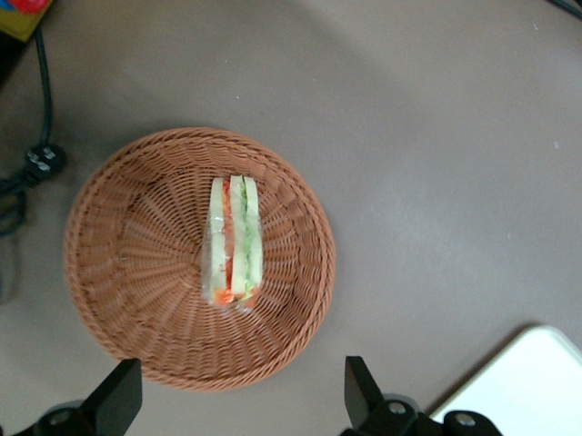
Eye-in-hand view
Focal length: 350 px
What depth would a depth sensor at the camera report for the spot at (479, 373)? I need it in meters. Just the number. 0.451
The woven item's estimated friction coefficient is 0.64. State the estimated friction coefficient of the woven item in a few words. It is 0.64.
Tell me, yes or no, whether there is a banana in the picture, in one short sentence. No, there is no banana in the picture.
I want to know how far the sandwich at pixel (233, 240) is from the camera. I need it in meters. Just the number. 0.326
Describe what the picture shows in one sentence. A wrapped sandwich sits in a round brown woven basket on a grey surface, with black gripper fingers at the bottom edge, a black cable at the left and part of a white object at the lower right.
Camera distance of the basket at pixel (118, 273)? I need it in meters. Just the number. 0.407
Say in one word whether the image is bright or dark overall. Bright
